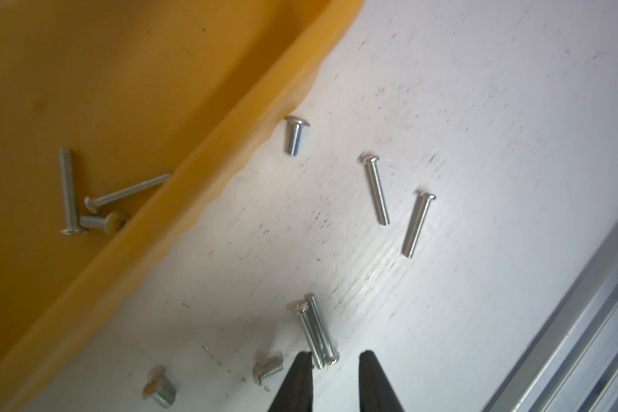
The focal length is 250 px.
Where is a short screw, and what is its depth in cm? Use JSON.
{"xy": [296, 123], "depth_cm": 10.9}
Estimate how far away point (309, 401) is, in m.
0.083
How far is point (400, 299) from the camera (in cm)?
12.9
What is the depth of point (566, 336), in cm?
14.6
